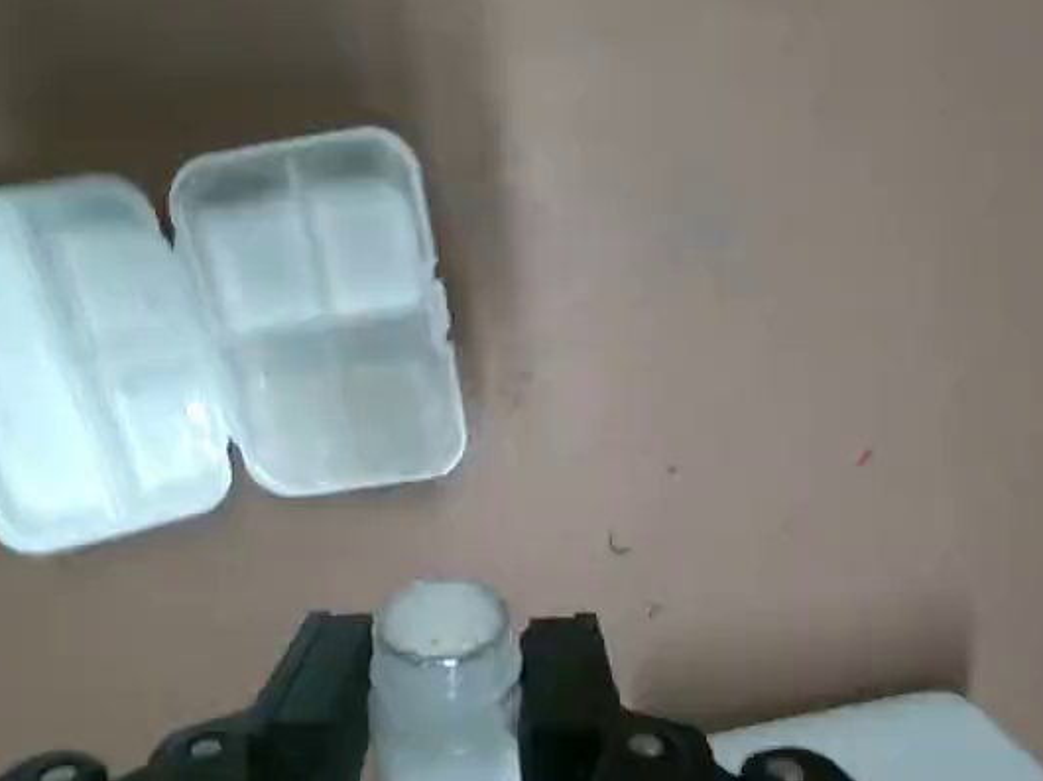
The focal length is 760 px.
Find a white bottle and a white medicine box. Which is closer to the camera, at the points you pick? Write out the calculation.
White bottle: pixel (447, 654), depth ≈ 11.9 cm
White medicine box: pixel (93, 362), depth ≈ 23.4 cm
Depths: 11.9 < 23.4
Closer: white bottle
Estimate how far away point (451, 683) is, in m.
0.118
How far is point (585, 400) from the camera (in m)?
0.274
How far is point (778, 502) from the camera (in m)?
0.299
